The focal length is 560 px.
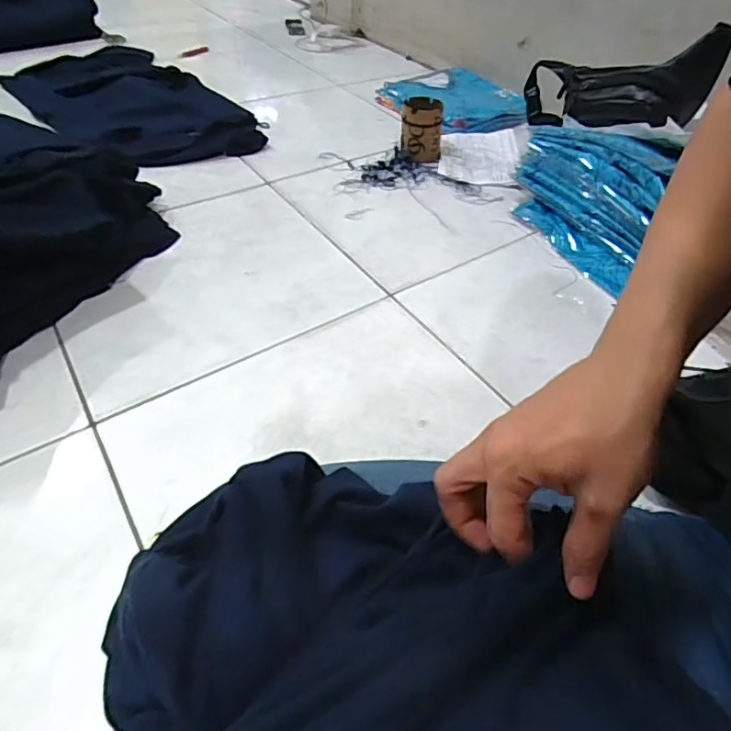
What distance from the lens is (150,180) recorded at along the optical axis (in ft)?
3.321

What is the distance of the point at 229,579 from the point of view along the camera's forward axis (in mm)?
336

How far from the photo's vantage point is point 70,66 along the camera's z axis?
4.286 feet

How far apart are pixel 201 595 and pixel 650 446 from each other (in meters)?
0.250

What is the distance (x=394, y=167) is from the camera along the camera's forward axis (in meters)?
1.056

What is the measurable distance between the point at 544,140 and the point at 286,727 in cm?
86.0

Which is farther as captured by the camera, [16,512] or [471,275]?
[471,275]

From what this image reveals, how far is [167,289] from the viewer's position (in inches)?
31.94

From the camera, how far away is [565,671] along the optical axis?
0.302m

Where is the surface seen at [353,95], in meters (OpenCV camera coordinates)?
(-0.030, -0.665, 1.298)

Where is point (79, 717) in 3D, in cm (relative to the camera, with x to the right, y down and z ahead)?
(-20.8, 25.3, 49.4)

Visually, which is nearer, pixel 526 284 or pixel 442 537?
pixel 442 537

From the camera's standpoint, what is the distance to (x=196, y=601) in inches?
13.49

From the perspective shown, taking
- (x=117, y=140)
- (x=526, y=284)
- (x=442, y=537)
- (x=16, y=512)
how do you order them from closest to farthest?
(x=442, y=537), (x=16, y=512), (x=526, y=284), (x=117, y=140)

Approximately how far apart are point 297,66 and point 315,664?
151.8 centimetres

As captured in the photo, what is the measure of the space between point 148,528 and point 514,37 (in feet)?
4.096

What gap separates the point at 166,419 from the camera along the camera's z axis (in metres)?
0.665

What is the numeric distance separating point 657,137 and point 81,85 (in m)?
1.204

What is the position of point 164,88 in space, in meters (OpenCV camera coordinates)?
(-0.458, -0.640, 1.249)

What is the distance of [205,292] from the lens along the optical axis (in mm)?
815

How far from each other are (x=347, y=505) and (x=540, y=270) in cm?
60.7

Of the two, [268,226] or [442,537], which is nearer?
[442,537]

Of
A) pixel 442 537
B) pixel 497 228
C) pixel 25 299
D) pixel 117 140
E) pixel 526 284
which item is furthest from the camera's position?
pixel 117 140
